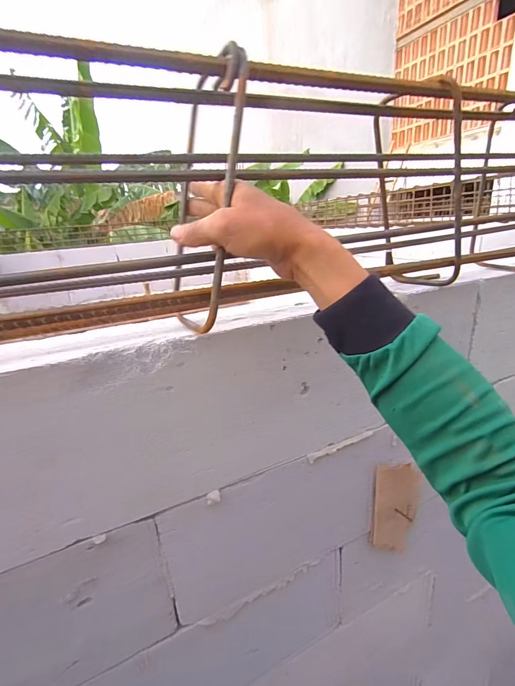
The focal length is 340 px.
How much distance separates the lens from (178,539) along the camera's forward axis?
41.0 centimetres

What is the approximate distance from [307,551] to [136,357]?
0.41 metres

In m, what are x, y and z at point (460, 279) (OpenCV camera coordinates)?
(0.315, -0.098, 0.530)

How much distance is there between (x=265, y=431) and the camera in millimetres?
422

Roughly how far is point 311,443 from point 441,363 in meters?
0.25

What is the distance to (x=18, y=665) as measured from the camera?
364 millimetres

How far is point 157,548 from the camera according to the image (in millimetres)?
401

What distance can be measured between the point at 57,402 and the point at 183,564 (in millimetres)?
264

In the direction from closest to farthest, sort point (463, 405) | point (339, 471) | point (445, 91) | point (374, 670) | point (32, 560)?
point (463, 405)
point (32, 560)
point (445, 91)
point (339, 471)
point (374, 670)

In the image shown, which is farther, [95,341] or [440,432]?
[95,341]

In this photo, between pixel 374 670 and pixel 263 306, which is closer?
pixel 263 306

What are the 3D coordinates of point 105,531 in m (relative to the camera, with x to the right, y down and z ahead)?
(-0.163, 0.202, 0.364)

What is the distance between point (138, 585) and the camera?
404mm

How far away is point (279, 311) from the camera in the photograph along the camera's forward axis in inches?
16.84

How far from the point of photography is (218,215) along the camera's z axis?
0.27 m

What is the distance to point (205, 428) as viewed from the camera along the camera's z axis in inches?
15.17

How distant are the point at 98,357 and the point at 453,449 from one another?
12.32 inches

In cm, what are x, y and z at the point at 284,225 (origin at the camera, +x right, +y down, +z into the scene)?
(2.1, -9.3, 27.0)

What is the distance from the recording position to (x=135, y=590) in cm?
40.3

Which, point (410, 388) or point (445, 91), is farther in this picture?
point (445, 91)

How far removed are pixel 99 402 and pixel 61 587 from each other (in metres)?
0.21

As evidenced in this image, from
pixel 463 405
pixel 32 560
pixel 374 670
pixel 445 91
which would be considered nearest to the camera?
pixel 463 405

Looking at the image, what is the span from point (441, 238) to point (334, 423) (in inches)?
11.51
